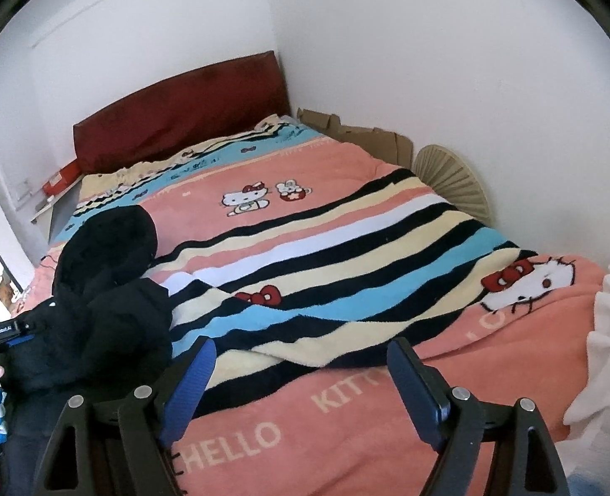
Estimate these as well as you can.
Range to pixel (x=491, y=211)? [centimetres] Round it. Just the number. 47
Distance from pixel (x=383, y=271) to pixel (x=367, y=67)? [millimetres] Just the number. 716
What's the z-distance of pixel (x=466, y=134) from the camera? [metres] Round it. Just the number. 0.46
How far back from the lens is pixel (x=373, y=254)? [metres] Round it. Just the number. 0.44
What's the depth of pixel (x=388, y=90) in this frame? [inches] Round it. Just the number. 26
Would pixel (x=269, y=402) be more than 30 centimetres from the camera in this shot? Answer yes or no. no
